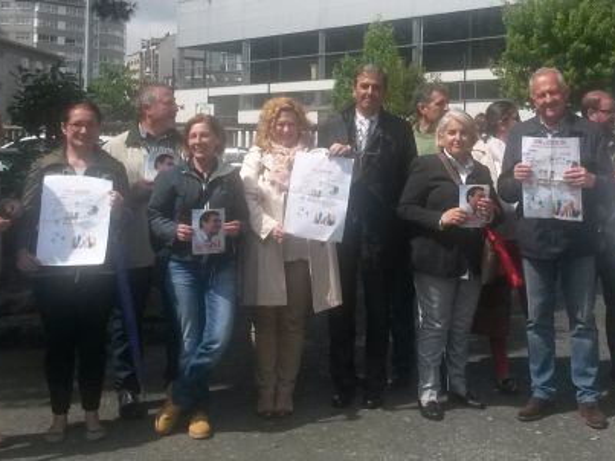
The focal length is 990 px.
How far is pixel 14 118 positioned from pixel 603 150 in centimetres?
789

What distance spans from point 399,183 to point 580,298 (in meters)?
1.42

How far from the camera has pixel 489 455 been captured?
5.51 m

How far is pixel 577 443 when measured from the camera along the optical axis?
5.68 metres

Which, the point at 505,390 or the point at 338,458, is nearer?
the point at 338,458

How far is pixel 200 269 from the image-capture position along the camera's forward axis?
6.02m

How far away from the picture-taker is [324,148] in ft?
20.5

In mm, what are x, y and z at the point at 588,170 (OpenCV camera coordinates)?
(1670, -360, 5772)

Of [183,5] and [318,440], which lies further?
[183,5]

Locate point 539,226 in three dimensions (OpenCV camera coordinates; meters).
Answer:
(1.39, -0.02, 5.83)

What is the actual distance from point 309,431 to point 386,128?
6.54 feet

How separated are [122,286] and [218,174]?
899 millimetres

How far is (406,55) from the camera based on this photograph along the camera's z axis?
194 feet

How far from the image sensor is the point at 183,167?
6.04m

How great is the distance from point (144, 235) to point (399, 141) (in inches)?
69.3

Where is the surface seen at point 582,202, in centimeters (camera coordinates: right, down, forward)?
(162, -17, 574)

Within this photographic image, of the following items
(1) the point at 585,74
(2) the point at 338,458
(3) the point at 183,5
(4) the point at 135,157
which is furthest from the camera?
(3) the point at 183,5

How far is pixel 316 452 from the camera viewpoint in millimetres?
5686

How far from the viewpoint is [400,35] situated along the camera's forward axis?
5990 cm

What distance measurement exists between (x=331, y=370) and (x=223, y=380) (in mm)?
1150

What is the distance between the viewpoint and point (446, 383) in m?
6.54

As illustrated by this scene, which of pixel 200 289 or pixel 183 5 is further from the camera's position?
pixel 183 5

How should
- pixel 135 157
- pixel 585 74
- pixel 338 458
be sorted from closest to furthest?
pixel 338 458, pixel 135 157, pixel 585 74
